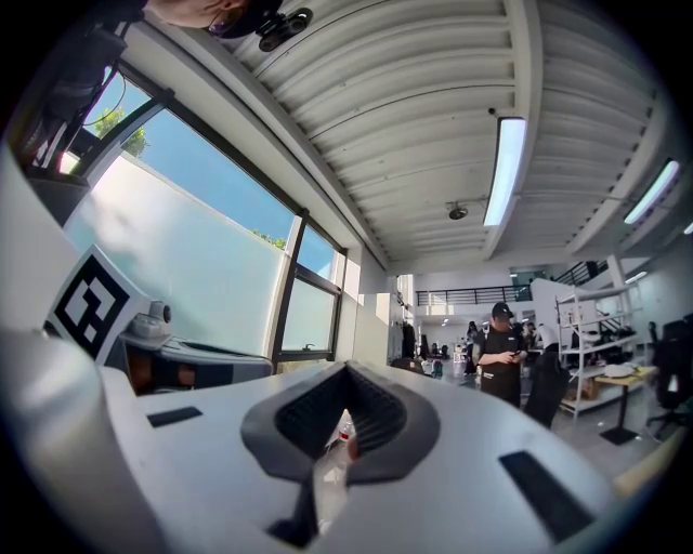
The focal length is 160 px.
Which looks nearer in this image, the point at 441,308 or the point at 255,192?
the point at 255,192

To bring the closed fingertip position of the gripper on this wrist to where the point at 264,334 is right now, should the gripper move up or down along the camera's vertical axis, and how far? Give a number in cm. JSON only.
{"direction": "down", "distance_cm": 42.3}

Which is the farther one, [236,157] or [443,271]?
[443,271]

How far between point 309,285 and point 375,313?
824 millimetres

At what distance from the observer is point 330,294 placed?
6.685ft

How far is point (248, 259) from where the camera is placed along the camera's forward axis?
45.56 inches

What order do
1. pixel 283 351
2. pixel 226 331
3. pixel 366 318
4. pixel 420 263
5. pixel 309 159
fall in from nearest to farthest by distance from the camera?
pixel 226 331 < pixel 309 159 < pixel 283 351 < pixel 366 318 < pixel 420 263

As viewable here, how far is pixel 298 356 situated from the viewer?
145.4cm

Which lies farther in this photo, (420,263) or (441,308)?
(441,308)

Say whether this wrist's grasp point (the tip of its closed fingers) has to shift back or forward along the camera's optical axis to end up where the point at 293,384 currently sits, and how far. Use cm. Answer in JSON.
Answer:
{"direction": "back", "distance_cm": 3.1}

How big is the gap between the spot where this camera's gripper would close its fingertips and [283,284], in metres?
1.39

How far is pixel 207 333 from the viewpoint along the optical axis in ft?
2.75

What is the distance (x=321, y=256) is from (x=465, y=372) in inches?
192.65

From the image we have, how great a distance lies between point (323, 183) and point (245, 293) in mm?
1206

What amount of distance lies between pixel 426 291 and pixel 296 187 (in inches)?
227.17

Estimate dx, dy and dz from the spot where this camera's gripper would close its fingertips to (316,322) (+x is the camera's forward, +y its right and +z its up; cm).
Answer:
(168.0, -37.3, -45.5)

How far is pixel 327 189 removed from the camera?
149.9 cm

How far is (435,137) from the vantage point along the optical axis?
1.00 m

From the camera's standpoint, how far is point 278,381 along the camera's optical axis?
0.250 feet

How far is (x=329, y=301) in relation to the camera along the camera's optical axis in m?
2.01

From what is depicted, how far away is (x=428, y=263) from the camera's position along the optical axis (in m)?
2.87

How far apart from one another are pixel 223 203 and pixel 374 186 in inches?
56.64

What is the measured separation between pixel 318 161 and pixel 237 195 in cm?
76.1

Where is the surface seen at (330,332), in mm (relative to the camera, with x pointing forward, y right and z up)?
(1965, -243, -682)

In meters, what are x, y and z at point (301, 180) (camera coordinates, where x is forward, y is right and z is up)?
(1.284, -0.432, 0.873)

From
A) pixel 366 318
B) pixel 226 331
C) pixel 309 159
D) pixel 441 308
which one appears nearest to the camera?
pixel 226 331

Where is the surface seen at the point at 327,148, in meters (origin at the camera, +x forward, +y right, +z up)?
(1.242, -0.206, 1.180)
